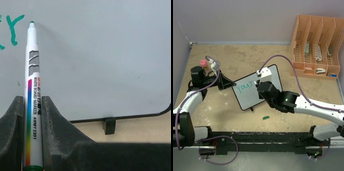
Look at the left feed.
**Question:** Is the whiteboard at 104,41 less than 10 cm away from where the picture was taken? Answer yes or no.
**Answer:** No.

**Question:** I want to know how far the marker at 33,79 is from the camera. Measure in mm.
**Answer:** ~147 mm.

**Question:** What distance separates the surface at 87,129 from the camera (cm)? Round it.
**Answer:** ~35 cm.

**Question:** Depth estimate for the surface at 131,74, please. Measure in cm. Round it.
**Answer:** ~27 cm.

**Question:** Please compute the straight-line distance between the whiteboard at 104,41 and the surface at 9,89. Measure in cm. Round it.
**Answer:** ~12 cm.

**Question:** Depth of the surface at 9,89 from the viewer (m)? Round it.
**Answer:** ~0.26 m.

